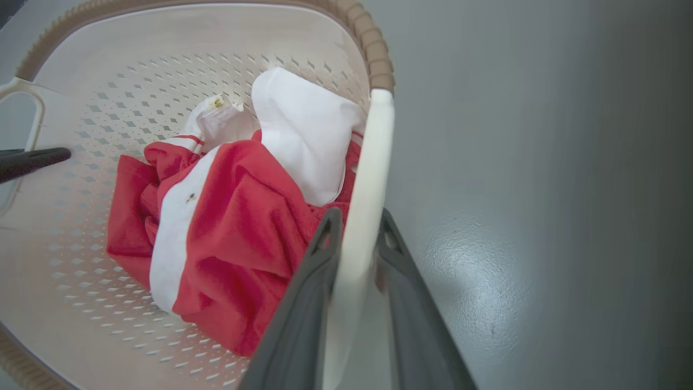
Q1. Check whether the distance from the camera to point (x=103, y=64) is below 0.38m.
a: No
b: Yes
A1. b

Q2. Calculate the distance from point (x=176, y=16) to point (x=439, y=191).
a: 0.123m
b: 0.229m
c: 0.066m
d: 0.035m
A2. b

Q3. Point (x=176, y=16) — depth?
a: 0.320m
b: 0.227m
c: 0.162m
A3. c

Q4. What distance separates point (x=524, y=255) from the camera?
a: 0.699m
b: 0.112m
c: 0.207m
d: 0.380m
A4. c

